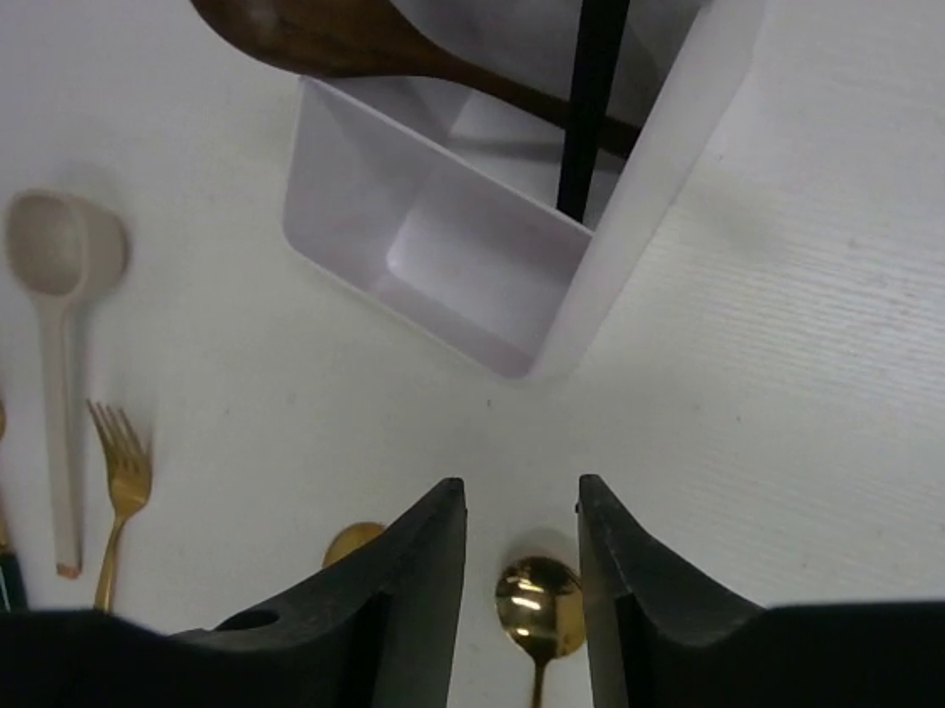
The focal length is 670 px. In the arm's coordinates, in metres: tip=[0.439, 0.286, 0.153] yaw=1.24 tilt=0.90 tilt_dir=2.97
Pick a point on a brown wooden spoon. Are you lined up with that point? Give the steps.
Brown wooden spoon: pixel (307, 34)
Spot straight below the gripper: (594, 457)
Gap right in the image ≈ -0.056 m
Gap up in the image ≈ 0.115 m
Image right, in the arm's axes = (cos(yaw), sin(yaw)) = (cos(1.24), sin(1.24)) = (0.325, 0.946)
Image up, in the arm's axes = (-sin(yaw), cos(yaw)) = (-0.946, 0.325)
Move = gap right × image right + gap up × image up = -0.056 × (0.325, 0.946) + 0.115 × (-0.946, 0.325) = (-0.127, -0.016) m
Target = tip + move = (0.439, 0.286) + (-0.127, -0.016) = (0.312, 0.270) m
Distance to move = √((-0.127)² + (-0.016)²) = 0.128 m
Lined up (within 0.02 m)? 0.128 ≥ 0.02, so no
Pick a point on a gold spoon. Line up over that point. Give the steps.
Gold spoon: pixel (539, 595)
Spot straight below the gripper: (594, 457)
Gap right in the image ≈ -0.020 m
Gap up in the image ≈ -0.052 m
Image right, in the arm's axes = (cos(yaw), sin(yaw)) = (cos(1.24), sin(1.24)) = (0.325, 0.946)
Image up, in the arm's axes = (-sin(yaw), cos(yaw)) = (-0.946, 0.325)
Move = gap right × image right + gap up × image up = -0.020 × (0.325, 0.946) + (-0.052) × (-0.946, 0.325) = (0.043, -0.036) m
Target = tip + move = (0.439, 0.286) + (0.043, -0.036) = (0.482, 0.250) m
Distance to move = √(0.043² + (-0.036)²) = 0.056 m
Lined up before the move (within 0.02 m)? 0.056 ≥ 0.02, so no
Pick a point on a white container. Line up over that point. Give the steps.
White container: pixel (424, 187)
Spot straight below the gripper: (594, 457)
Gap right in the image ≈ -0.064 m
Gap up in the image ≈ 0.107 m
Image right, in the arm's axes = (cos(yaw), sin(yaw)) = (cos(1.24), sin(1.24)) = (0.325, 0.946)
Image up, in the arm's axes = (-sin(yaw), cos(yaw)) = (-0.946, 0.325)
Move = gap right × image right + gap up × image up = -0.064 × (0.325, 0.946) + 0.107 × (-0.946, 0.325) = (-0.122, -0.026) m
Target = tip + move = (0.439, 0.286) + (-0.122, -0.026) = (0.317, 0.260) m
Distance to move = √((-0.122)² + (-0.026)²) = 0.125 m
Lined up before the move (within 0.02 m)? 0.125 ≥ 0.02, so no
